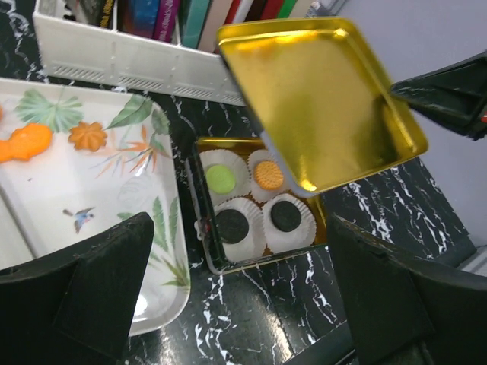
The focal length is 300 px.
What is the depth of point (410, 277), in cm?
7.8
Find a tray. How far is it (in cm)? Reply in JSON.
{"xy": [68, 194], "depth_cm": 33.2}
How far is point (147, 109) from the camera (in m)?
0.425
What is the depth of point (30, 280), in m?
0.065
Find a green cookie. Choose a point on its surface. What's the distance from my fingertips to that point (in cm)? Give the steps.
Where the fingertips would meet: at (240, 223), depth ~ 14.9 cm
Green cookie: at (221, 178), depth ~ 41.9 cm
Forward = object depth - fingertip depth = 41.9 - 14.9 = 27.0 cm
Right of the fingertips ~ -3.1 cm
Down from the fingertips ~ -2.9 cm
Straight-line distance = sqrt(forward**2 + right**2 + down**2) = sqrt(27.0**2 + (-3.1)**2 + (-2.9)**2) = 27.3 cm
